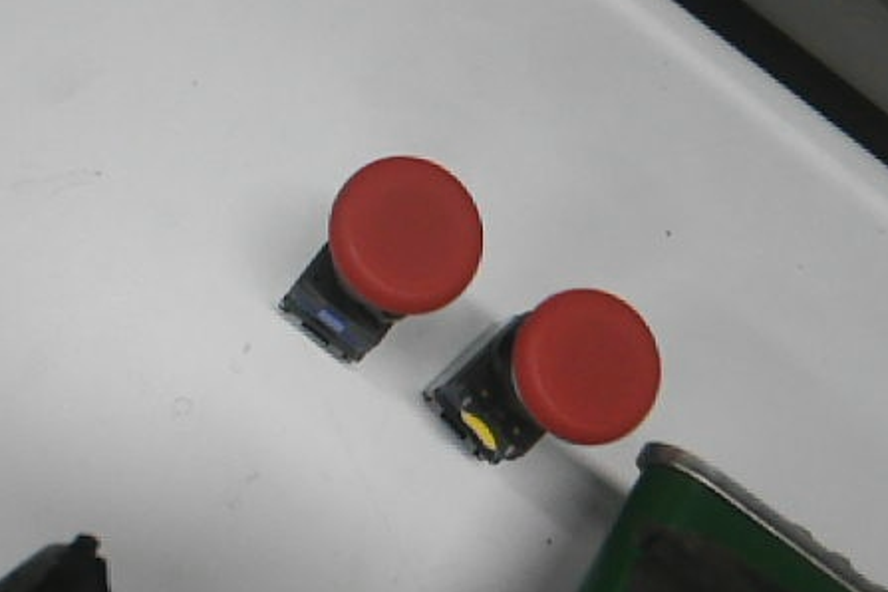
> More than 8 cm wide: is that true of the red button at pixel (408, 237)? Write 1 for yes and 0 for no.
0
